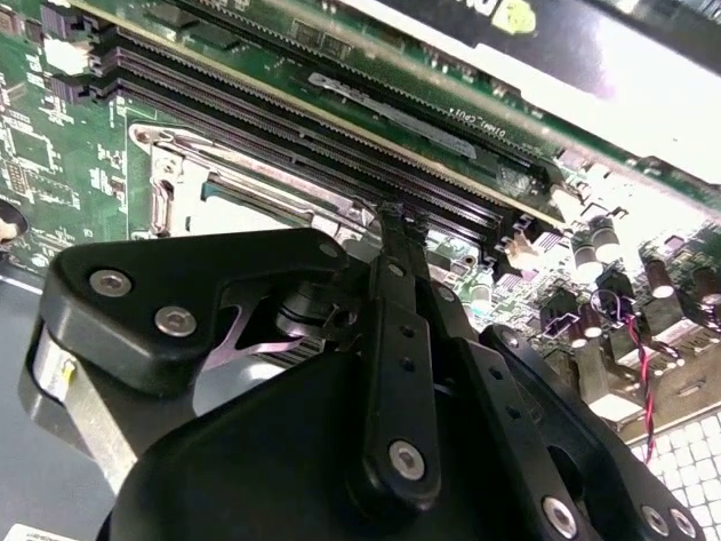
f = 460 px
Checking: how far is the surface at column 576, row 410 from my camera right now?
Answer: 4.0 in
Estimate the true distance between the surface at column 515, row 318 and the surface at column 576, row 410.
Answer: 3.5 in
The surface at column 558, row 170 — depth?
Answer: 5.3 in
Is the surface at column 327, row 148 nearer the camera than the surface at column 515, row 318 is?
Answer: yes
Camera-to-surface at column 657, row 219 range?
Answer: 5.7 in
